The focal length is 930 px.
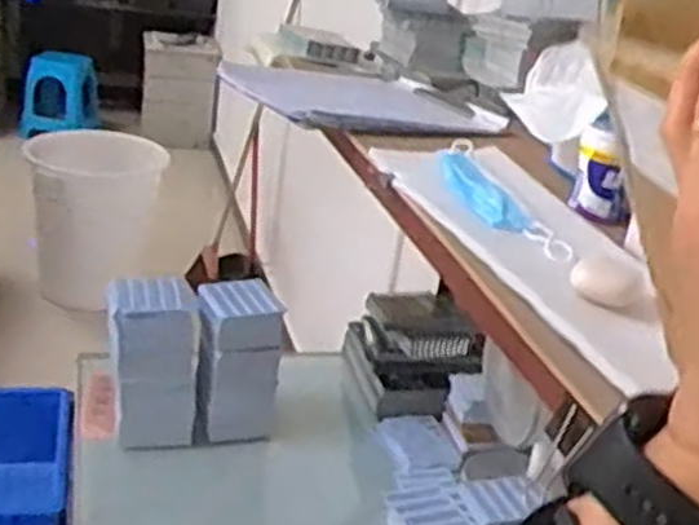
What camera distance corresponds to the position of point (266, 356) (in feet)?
4.83

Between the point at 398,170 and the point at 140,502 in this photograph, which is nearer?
the point at 398,170

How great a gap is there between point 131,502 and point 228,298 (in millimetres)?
373

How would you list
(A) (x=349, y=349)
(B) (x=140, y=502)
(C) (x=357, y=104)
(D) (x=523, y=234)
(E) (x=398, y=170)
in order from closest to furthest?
(D) (x=523, y=234), (E) (x=398, y=170), (C) (x=357, y=104), (B) (x=140, y=502), (A) (x=349, y=349)

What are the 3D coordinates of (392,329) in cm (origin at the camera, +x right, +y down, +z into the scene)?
(7.5, 11.7, 164.4)

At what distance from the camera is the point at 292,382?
68.78 inches

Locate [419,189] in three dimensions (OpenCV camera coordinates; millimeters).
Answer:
(63, -66, 852)

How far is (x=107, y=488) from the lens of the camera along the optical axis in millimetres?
1353

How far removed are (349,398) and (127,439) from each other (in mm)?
410

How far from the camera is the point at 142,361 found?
4.703 feet

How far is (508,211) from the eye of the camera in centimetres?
79.4

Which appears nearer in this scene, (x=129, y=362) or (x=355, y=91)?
(x=355, y=91)

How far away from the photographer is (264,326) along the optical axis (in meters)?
1.46

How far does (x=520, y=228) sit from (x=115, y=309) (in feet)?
2.62

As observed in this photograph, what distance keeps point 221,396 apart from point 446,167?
722 mm

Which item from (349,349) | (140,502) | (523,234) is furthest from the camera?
(349,349)

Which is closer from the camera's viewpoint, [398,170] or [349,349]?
[398,170]

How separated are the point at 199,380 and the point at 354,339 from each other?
1.406 feet

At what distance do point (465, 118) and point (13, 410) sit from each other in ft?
3.25

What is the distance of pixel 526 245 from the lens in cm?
75.0

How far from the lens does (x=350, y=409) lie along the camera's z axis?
1.64 meters

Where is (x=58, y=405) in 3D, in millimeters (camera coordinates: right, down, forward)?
(-522, 257, 1652)

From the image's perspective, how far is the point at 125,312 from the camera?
1.40 metres
